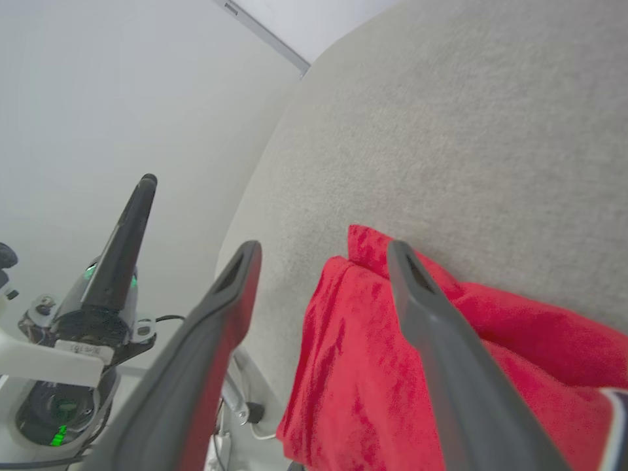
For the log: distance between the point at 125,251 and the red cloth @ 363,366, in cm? ~16.9 centimeters
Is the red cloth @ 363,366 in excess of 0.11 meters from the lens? Yes
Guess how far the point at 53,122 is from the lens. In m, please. Around 0.740 meters.
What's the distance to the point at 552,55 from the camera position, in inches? Its depth is about 7.5 inches.
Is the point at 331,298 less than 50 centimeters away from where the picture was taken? Yes
